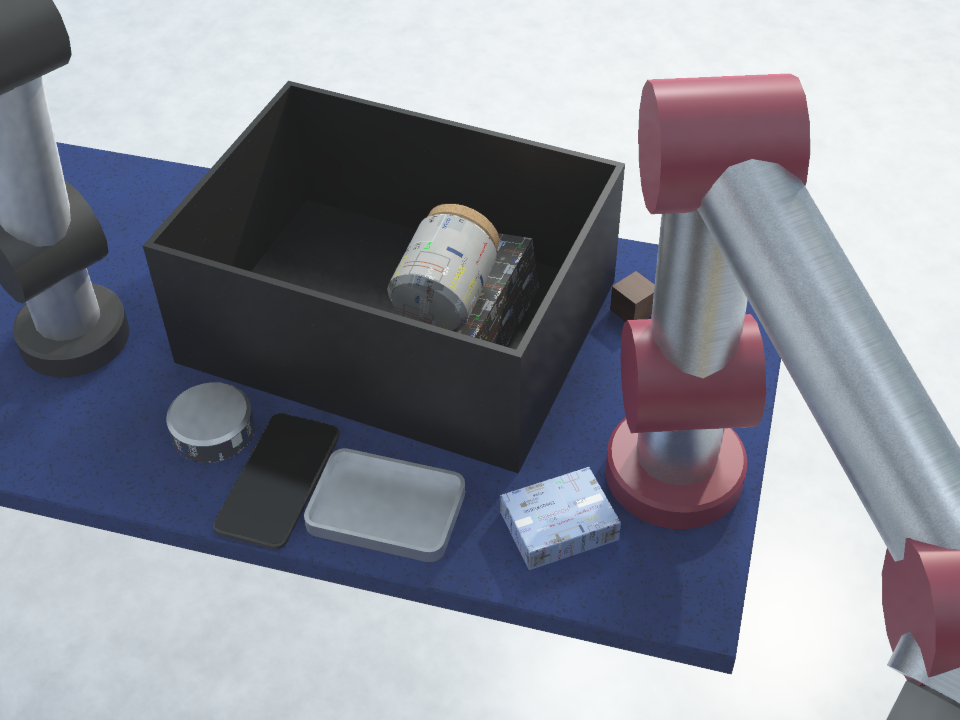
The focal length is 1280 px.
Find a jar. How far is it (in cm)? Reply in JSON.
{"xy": [445, 267], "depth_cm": 124.4}
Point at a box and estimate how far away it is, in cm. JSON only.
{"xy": [559, 518], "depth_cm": 120.3}
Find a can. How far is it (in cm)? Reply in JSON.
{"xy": [210, 422], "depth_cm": 128.0}
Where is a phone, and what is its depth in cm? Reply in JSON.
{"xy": [277, 481], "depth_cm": 126.2}
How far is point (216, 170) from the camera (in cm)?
133.8
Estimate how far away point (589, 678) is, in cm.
189.8
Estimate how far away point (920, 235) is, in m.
2.559
